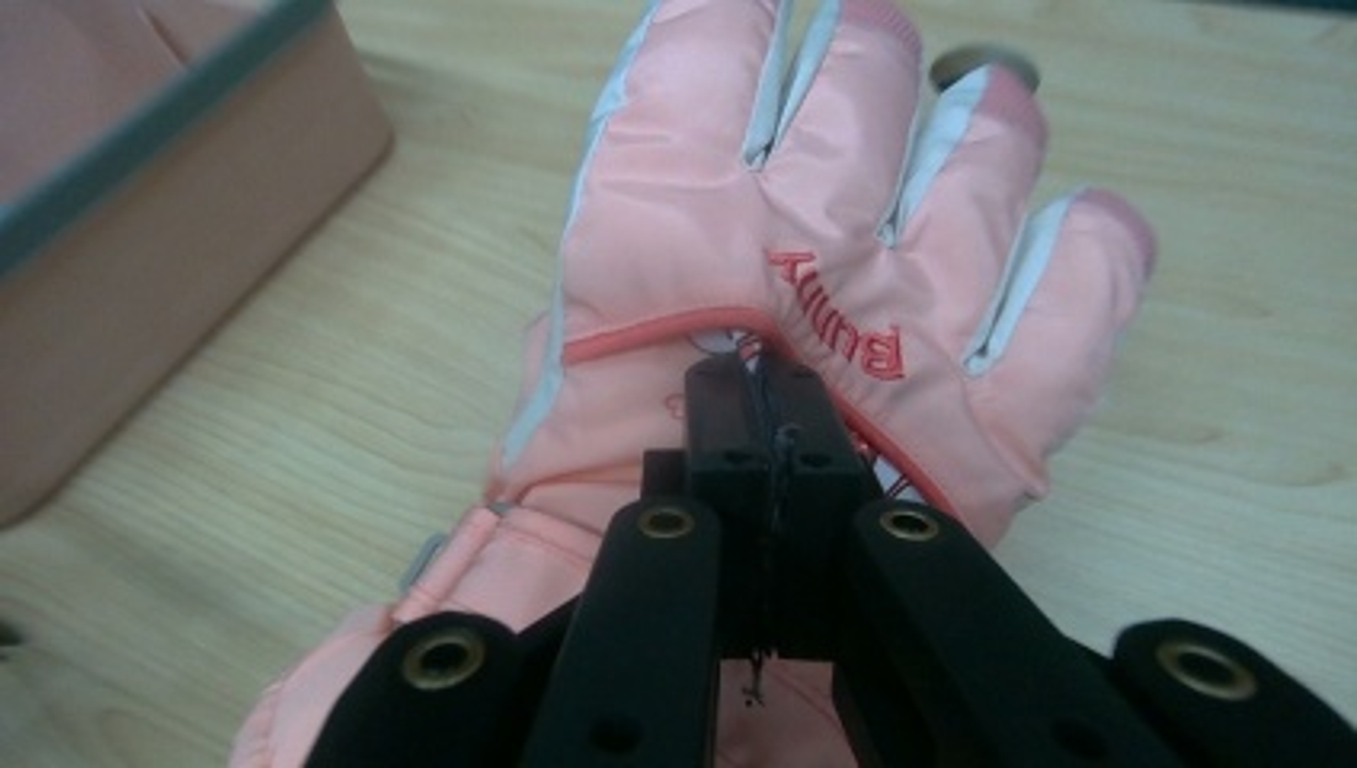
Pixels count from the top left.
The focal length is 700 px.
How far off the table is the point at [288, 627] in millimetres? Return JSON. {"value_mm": 0}
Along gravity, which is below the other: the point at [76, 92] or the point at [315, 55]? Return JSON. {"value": "point at [76, 92]"}
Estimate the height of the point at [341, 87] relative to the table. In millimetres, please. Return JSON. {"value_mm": 45}
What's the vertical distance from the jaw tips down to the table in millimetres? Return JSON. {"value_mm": 119}
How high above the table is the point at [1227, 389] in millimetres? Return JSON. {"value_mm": 0}
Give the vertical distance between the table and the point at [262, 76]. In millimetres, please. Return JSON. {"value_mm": 71}
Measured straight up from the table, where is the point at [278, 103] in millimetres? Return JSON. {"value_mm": 59}
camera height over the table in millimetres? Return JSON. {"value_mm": 218}
